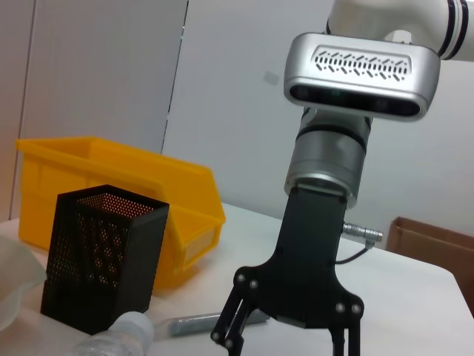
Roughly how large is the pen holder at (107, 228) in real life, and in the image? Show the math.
True span ≈ 13.5 cm
Edge pixels: (87, 332), (116, 187)
Span in pixels = sqrt((116 - 87)^2 + (332 - 187)^2) = 148 px
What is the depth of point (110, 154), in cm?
62.6
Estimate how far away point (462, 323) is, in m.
0.58
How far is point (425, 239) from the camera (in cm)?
252.5
